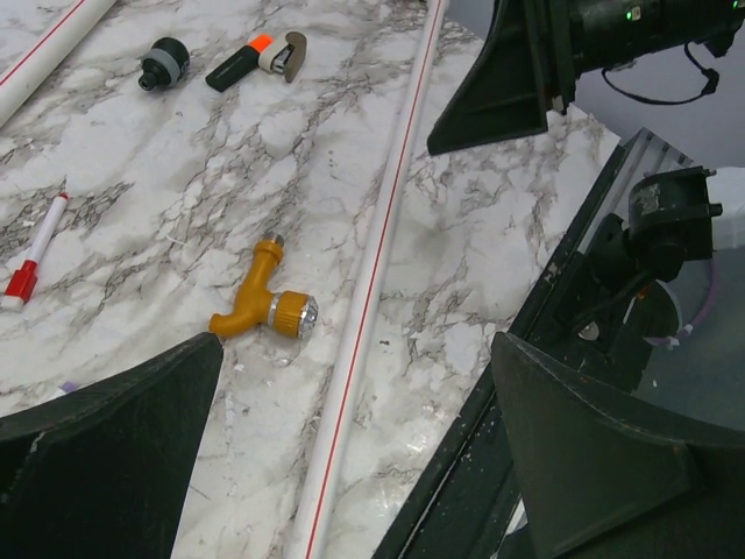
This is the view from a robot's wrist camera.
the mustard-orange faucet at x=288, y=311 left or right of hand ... Left.
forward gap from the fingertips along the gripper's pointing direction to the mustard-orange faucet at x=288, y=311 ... 0.145 meters.
